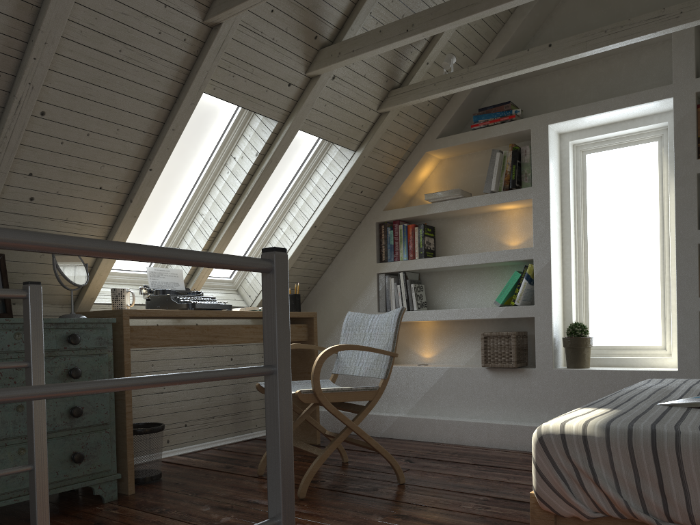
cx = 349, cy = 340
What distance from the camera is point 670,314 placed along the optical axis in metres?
3.19

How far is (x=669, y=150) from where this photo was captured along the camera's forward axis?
3093 mm

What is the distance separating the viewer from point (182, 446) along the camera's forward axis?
349 cm

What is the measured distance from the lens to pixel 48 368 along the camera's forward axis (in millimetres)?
2290

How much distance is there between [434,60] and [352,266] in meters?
1.37

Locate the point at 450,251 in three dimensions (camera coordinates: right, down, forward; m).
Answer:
(0.64, -0.57, 3.84)

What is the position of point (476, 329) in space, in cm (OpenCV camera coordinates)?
(79, -7, 375)

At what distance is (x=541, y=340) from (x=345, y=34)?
1842 mm

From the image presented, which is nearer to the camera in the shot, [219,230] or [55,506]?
[55,506]

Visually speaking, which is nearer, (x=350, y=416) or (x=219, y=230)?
(x=219, y=230)

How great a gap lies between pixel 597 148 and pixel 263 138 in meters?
1.88

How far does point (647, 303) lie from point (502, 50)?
5.38 ft

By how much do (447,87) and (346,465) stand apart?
77.5 inches

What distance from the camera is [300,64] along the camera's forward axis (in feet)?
8.92

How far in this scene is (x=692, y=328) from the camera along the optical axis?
2.88 meters

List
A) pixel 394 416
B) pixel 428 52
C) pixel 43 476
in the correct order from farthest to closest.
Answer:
1. pixel 394 416
2. pixel 428 52
3. pixel 43 476

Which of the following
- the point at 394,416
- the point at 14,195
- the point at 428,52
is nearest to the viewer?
the point at 14,195

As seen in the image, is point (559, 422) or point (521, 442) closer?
point (559, 422)

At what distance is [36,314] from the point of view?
1457mm

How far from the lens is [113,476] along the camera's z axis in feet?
8.22

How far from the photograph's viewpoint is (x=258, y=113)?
2788mm

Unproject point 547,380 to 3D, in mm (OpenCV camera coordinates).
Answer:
(1080, 218, 3293)

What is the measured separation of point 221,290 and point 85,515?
1857 millimetres
